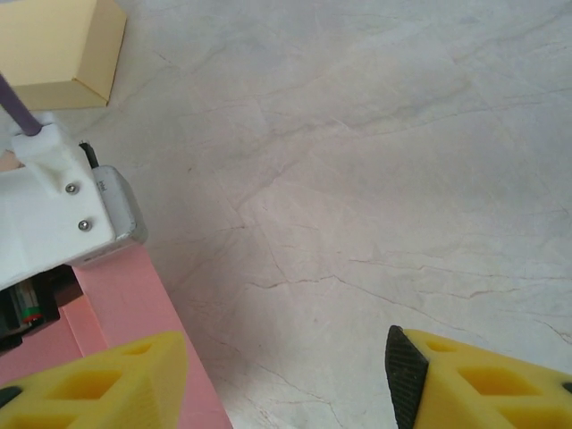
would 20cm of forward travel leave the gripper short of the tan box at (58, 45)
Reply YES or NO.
YES
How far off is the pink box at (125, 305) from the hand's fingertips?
12.7cm
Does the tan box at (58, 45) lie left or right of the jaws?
left
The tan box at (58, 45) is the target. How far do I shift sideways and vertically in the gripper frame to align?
22.0cm to the left, 7.2cm up
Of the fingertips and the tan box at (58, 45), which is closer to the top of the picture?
the tan box at (58, 45)
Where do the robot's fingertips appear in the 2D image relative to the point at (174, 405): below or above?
above
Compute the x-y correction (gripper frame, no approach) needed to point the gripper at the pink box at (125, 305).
8.5cm to the left, 5.3cm down
